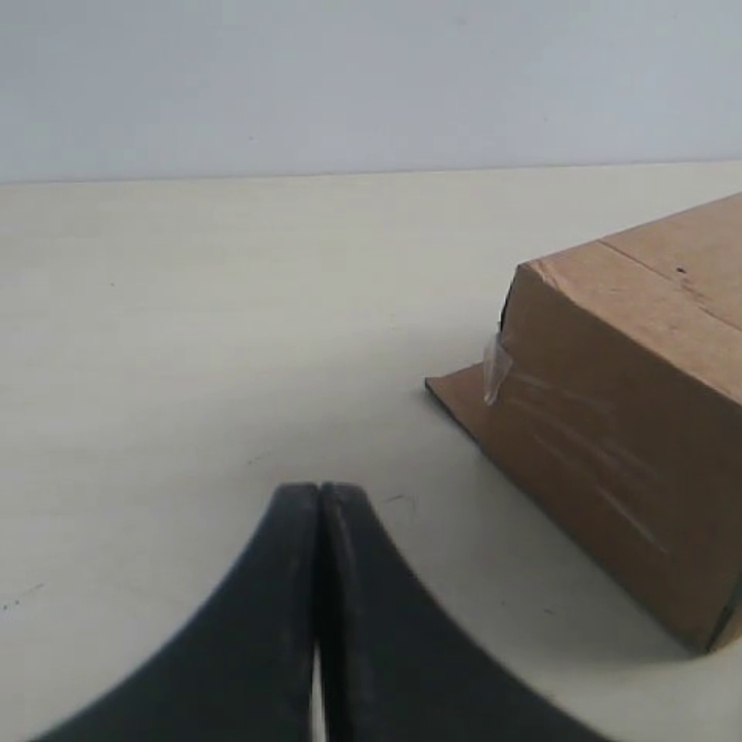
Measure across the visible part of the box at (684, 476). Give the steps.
Physical size ~ 16.1 cm
Opposite edges: (606, 237), (737, 635)
Size in pixels = sqrt((737 - 606)**2 + (635 - 237)**2) = 419 px
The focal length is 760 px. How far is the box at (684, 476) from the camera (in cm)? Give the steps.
Distance from the camera = focal length * physical size / size in pixels = 760 * 16.1 / 419 = 29.2 cm
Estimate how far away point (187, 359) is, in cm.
42.9
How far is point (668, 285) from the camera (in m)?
0.302
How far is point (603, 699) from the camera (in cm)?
26.8
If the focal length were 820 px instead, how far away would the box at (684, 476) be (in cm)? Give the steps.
Distance from the camera = focal length * physical size / size in pixels = 820 * 16.1 / 419 = 31.5 cm
